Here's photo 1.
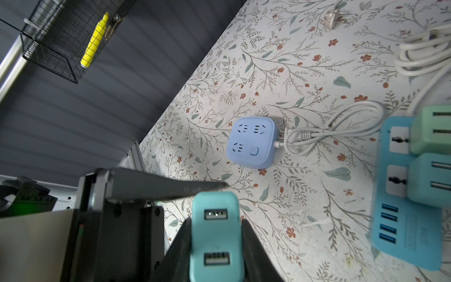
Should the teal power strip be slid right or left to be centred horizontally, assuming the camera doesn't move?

left

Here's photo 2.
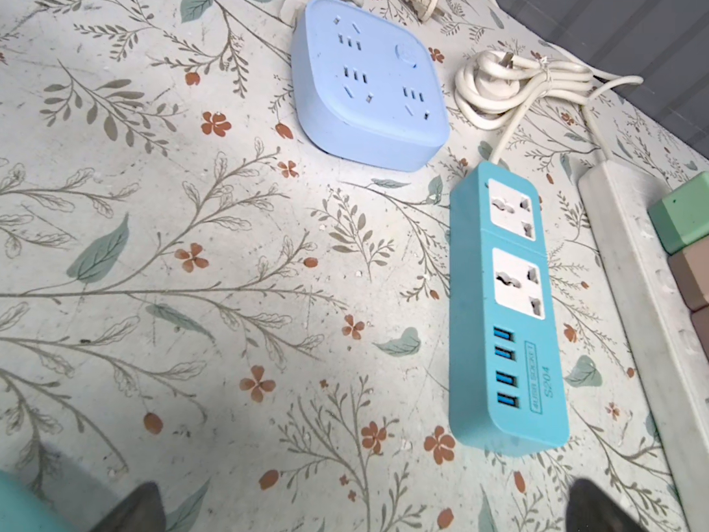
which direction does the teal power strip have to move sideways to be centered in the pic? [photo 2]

left

